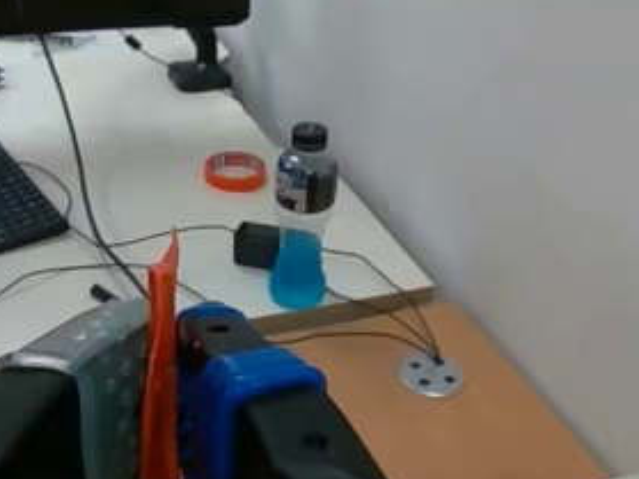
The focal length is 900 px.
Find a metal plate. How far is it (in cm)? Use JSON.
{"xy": [434, 379], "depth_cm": 100.6}
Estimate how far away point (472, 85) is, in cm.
100.8
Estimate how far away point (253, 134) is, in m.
1.461
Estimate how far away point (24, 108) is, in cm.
149.2
